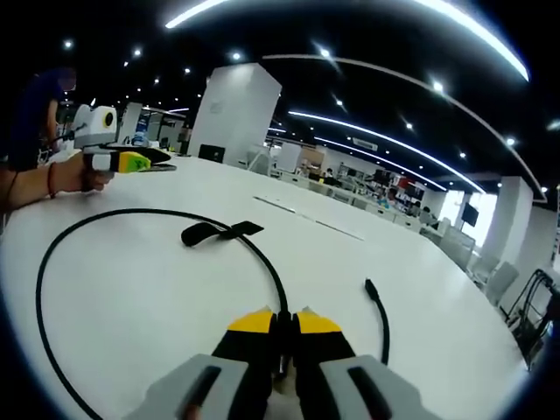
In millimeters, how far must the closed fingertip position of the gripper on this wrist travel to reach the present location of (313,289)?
48

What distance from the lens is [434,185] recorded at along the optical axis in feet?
14.824

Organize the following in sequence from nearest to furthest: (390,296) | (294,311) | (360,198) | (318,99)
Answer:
(294,311) → (390,296) → (360,198) → (318,99)

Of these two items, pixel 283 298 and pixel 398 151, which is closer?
pixel 283 298

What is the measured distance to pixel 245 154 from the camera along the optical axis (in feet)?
9.555

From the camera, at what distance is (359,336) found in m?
0.119

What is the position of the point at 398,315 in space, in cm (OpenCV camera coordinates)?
(12.6, 10.0, 15.2)

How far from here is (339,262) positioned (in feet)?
0.804

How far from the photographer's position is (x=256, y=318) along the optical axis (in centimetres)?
9.2

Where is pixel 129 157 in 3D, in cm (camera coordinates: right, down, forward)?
(-19.0, -8.3, 16.1)

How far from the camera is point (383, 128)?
3662mm

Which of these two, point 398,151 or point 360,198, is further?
point 398,151

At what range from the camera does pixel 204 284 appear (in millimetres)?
134

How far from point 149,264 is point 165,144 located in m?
1.545

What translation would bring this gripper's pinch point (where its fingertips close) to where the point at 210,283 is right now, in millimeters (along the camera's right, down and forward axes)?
(-70, -6, 10)

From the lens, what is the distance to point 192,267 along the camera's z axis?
0.487 feet

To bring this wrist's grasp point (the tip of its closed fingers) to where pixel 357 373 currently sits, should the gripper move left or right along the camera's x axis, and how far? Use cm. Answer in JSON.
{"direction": "right", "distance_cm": 1.7}

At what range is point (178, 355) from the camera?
2.74 inches

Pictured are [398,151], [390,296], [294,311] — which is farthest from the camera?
[398,151]

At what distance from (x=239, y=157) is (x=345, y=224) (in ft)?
8.986

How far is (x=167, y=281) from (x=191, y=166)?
75.3 cm

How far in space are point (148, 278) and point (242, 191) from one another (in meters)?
0.416

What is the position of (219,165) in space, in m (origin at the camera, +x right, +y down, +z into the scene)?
(-0.373, -0.341, 1.018)

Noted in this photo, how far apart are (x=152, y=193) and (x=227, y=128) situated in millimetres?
2689

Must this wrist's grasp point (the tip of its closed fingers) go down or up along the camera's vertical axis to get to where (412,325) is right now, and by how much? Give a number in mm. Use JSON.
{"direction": "down", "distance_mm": 54}

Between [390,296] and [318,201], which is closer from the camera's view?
[390,296]

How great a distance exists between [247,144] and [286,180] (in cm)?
110.6
